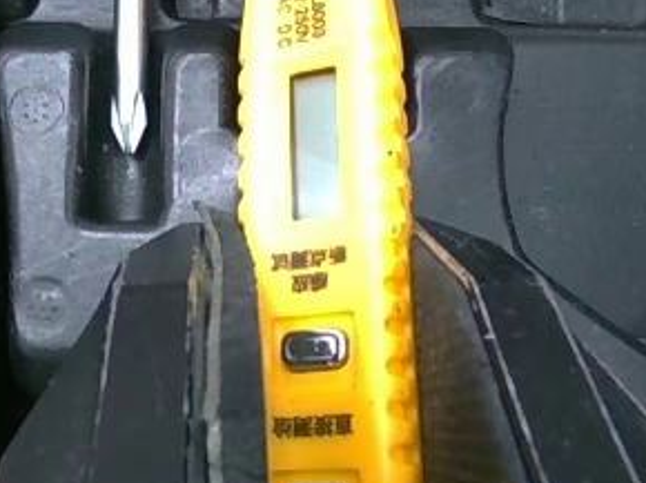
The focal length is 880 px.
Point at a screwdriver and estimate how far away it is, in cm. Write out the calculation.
Position in the image: (326, 172)
Opposite edges: (240, 141), (406, 132)
Size in pixels = √((406 − 240)² + (141 − 132)²) = 166 px
Real size ≈ 1.8 cm
Distance = focal length × real size ÷ size in pixels = 880 × 1.8 ÷ 166 = 9.5 cm
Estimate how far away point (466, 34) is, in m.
0.115
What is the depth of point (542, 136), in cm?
11.5
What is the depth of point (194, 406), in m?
0.064
